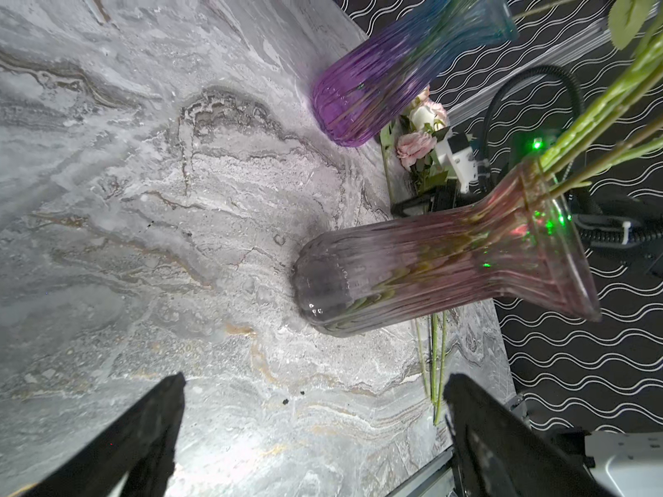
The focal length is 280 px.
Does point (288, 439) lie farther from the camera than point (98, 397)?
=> yes
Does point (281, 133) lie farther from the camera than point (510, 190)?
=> yes
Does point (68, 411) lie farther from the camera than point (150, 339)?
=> no
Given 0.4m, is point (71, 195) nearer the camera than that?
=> yes
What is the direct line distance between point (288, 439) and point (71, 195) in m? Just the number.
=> 0.237
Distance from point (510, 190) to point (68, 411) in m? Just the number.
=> 0.274
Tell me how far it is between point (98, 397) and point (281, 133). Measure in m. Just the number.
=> 0.277
